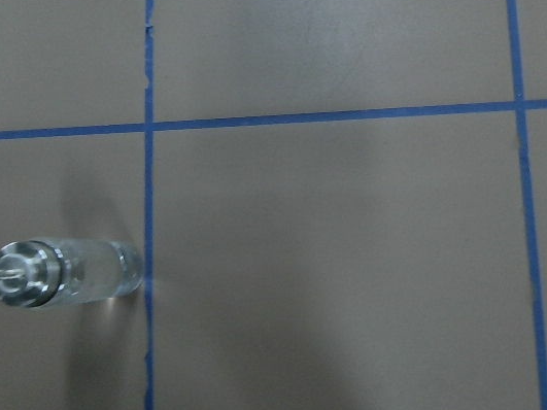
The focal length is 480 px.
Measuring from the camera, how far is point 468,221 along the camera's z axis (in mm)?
490

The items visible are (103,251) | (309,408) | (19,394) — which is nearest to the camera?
(103,251)

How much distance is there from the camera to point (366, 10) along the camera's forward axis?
1.710 ft

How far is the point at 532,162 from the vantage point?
0.487 meters

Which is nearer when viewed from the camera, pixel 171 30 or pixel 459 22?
pixel 459 22

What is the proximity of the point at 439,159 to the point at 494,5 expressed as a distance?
17.7 cm

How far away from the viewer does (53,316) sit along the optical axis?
0.536m

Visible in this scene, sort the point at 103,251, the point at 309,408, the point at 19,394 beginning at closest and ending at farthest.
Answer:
the point at 103,251 < the point at 309,408 < the point at 19,394

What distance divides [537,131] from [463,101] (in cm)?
8.1

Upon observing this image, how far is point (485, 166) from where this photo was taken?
493 mm

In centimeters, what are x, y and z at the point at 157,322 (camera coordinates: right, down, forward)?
(-12.7, 12.8, 52.2)

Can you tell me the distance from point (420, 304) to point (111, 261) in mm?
313

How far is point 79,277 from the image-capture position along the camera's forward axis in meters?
0.408

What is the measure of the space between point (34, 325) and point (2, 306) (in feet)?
0.147

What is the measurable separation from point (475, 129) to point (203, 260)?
0.321 meters

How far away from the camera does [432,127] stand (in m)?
0.503

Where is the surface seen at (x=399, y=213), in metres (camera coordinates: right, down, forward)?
(0.132, 0.009, 0.500)

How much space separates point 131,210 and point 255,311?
0.179 meters

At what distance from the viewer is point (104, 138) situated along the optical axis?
0.547 metres

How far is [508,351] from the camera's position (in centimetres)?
47.5

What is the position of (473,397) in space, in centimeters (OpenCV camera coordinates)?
(19.9, 19.1, 47.5)

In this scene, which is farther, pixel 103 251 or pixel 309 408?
pixel 309 408

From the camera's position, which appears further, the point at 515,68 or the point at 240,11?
the point at 240,11
